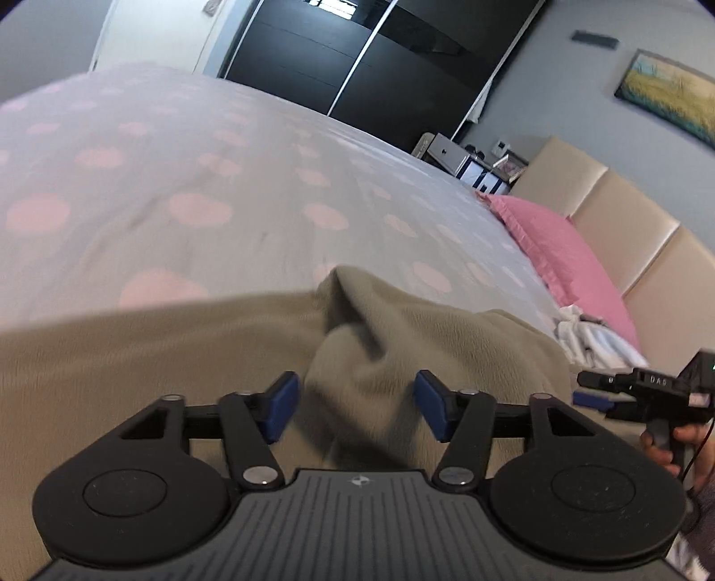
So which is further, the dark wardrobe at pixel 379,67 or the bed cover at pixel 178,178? the dark wardrobe
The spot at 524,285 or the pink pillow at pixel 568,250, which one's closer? the spot at 524,285
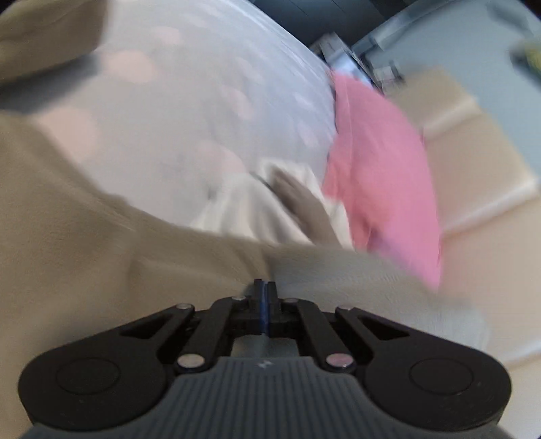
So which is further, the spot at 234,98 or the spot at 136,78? the spot at 234,98
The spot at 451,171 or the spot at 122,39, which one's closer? the spot at 122,39
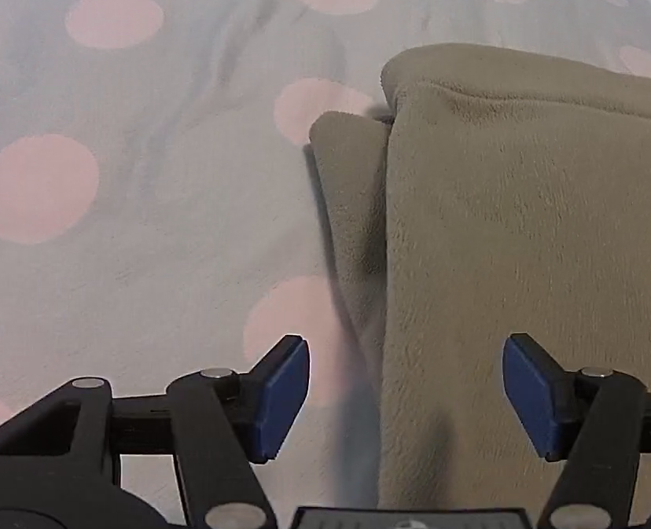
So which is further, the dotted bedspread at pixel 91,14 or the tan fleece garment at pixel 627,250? the dotted bedspread
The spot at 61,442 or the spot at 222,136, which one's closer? the spot at 61,442
